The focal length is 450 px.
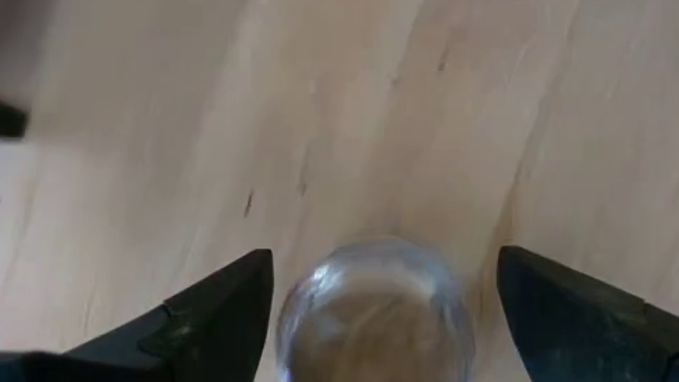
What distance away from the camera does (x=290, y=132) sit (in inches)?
5.56

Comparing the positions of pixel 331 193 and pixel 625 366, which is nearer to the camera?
pixel 625 366

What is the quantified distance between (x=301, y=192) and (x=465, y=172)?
5.0 centimetres

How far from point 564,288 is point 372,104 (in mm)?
79

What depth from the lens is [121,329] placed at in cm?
6.6

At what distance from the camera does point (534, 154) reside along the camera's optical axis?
0.435ft

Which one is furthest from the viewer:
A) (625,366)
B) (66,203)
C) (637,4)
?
(66,203)

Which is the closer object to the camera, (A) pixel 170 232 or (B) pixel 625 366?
(B) pixel 625 366

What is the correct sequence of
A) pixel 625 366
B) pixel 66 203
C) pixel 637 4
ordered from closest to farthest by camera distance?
pixel 625 366 < pixel 637 4 < pixel 66 203

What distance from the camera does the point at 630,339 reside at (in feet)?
0.21

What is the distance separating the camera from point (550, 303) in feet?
0.27

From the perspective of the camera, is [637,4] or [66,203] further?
[66,203]

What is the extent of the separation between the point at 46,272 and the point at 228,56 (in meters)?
0.10

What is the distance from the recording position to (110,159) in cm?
14.8

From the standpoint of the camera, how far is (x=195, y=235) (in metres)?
0.14

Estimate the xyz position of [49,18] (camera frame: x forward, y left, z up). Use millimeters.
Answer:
(150, 98, 58)

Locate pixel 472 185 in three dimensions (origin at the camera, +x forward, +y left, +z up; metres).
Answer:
(0.135, -0.040, 0.002)

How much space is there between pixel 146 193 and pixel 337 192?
6.3cm

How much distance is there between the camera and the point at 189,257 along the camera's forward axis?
146 millimetres

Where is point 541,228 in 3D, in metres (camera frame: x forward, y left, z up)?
(0.133, -0.060, -0.011)

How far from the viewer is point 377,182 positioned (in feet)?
0.45

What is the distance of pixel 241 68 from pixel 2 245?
4.06 inches

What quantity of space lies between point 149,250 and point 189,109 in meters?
0.05
